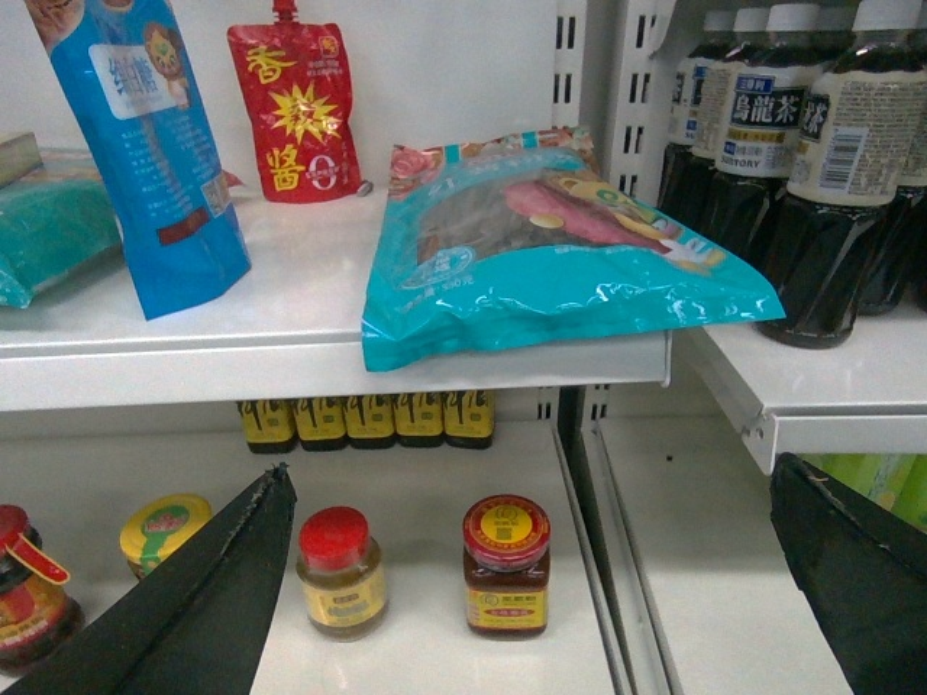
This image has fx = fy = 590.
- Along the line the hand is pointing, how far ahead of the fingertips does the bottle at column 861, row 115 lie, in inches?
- 11.0 in
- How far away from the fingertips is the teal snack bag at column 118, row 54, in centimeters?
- 31.7 cm
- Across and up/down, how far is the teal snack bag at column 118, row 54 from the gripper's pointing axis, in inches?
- 7.2 in left; 2.2 in up
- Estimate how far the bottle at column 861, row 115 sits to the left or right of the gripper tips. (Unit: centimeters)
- 21.5 cm right
